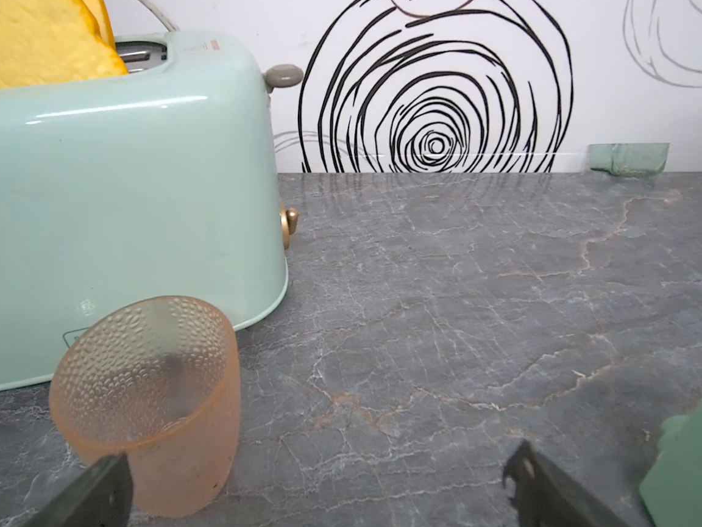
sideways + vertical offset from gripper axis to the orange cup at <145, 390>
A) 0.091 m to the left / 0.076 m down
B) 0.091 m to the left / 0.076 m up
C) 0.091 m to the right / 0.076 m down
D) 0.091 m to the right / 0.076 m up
A
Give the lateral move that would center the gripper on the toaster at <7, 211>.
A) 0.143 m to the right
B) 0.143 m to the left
B
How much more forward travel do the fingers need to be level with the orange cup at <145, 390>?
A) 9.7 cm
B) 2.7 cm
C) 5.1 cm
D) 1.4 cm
A
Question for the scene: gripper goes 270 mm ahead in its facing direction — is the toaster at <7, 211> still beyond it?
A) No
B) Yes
A
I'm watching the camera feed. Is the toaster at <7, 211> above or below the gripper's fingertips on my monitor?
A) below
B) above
B
